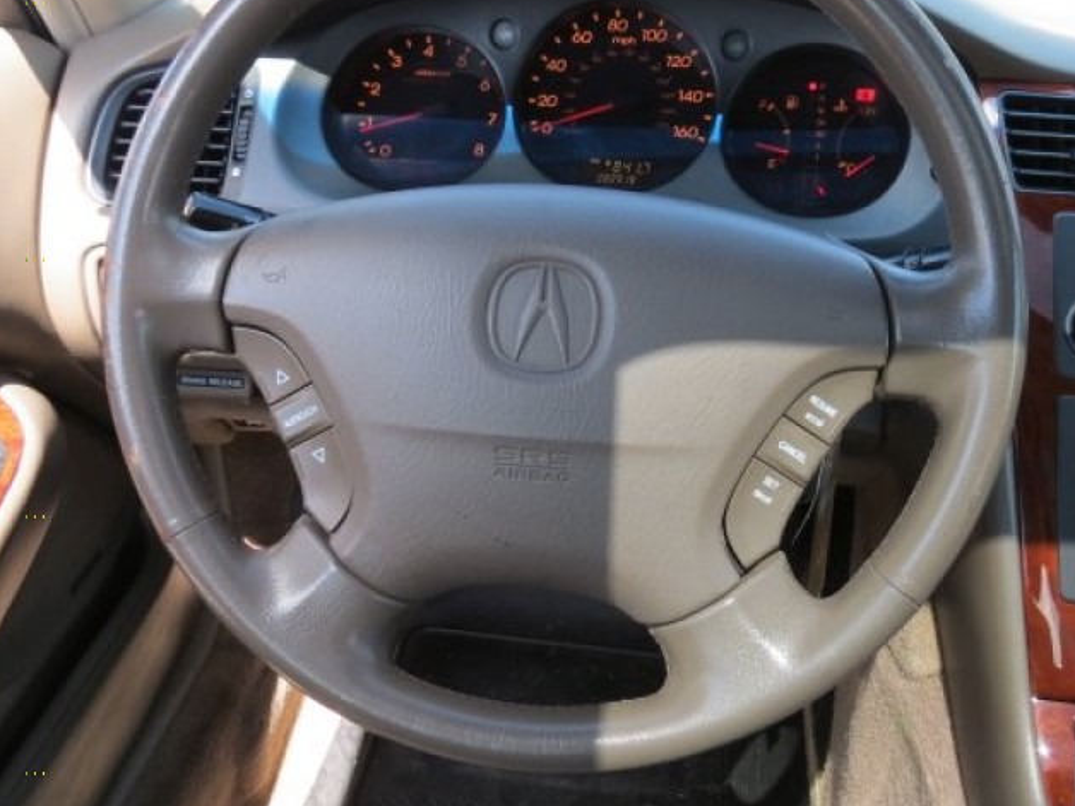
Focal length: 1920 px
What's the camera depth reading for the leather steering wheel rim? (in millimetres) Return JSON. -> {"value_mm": 844}
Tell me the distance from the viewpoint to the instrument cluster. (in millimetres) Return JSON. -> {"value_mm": 1084}
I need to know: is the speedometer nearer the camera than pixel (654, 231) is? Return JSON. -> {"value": false}
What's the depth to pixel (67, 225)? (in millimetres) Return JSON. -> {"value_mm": 1116}
